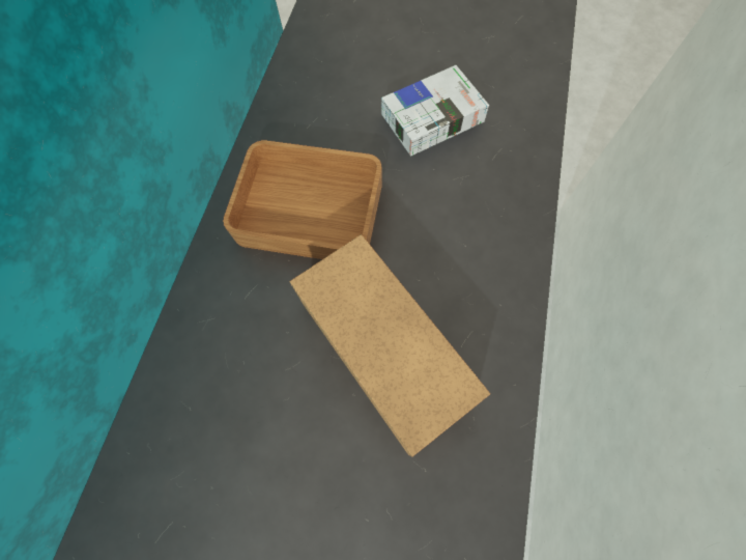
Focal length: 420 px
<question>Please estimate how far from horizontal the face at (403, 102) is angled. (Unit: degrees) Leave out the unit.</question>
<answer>0</answer>
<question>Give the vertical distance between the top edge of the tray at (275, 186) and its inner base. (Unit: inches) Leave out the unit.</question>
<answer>1.6</answer>
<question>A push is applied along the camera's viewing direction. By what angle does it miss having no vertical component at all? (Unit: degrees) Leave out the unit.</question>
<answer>68</answer>
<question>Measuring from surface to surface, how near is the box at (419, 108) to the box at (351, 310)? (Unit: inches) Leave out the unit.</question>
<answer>8.4</answer>
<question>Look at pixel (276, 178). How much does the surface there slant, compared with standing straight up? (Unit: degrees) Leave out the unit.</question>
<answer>90</answer>
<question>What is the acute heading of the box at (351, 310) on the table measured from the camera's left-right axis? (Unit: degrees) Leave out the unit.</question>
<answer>54</answer>
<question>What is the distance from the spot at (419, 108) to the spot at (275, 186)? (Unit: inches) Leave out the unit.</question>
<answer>10.9</answer>
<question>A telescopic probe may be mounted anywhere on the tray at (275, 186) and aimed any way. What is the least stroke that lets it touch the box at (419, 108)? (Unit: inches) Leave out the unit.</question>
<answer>2.7</answer>
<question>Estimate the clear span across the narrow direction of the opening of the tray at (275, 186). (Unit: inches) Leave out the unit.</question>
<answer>6.2</answer>
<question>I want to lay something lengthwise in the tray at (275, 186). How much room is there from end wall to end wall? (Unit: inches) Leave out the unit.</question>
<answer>8.1</answer>
